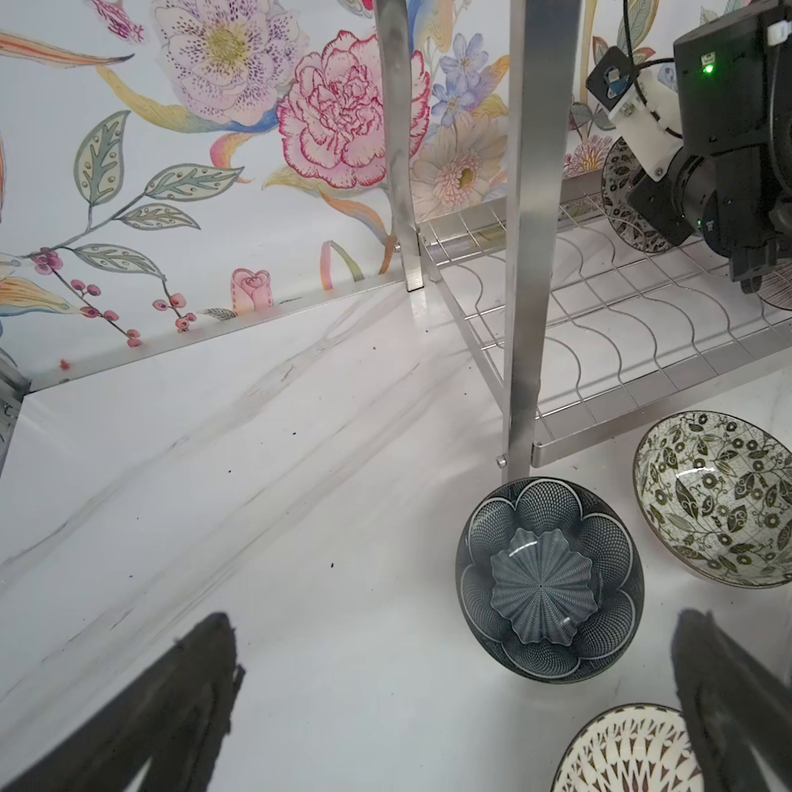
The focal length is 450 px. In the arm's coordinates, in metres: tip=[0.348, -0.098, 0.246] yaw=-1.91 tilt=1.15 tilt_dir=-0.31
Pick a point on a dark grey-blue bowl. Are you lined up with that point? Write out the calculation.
Dark grey-blue bowl: at (547, 551)
Where the gripper would land if lowered vertically: (478, 726)
Error right in the picture ≈ 0.055 m
Error up in the picture ≈ 0.095 m
Picture right, in the arm's axes = (cos(yaw), sin(yaw)) = (cos(-1.91), sin(-1.91)) = (-0.333, -0.943)
Picture up, in the arm's axes = (-sin(yaw), cos(yaw)) = (0.943, -0.333)
Move = error right × picture right + error up × picture up = 0.055 × (-0.333, -0.943) + 0.095 × (0.943, -0.333) = (0.071, -0.083) m
New position = tip + move = (0.348, -0.098) + (0.071, -0.083) = (0.419, -0.181) m
Length of the move = √(0.071² + (-0.083)²) = 0.109 m
Lined up (within 0.02 m)? 0.109 ≥ 0.02, so no
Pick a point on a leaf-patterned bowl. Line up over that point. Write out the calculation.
Leaf-patterned bowl: at (727, 493)
Where the gripper would land if lowered vertically: (478, 726)
Error right in the picture ≈ 0.198 m
Error up in the picture ≈ 0.130 m
Picture right, in the arm's axes = (cos(yaw), sin(yaw)) = (cos(-1.91), sin(-1.91)) = (-0.333, -0.943)
Picture up, in the arm's axes = (-sin(yaw), cos(yaw)) = (0.943, -0.333)
Move = error right × picture right + error up × picture up = 0.198 × (-0.333, -0.943) + 0.130 × (0.943, -0.333) = (0.057, -0.230) m
New position = tip + move = (0.348, -0.098) + (0.057, -0.230) = (0.405, -0.328) m
Length of the move = √(0.057² + (-0.230)²) = 0.237 m
Lined up already (within 0.02 m)? 0.237 ≥ 0.02, so no
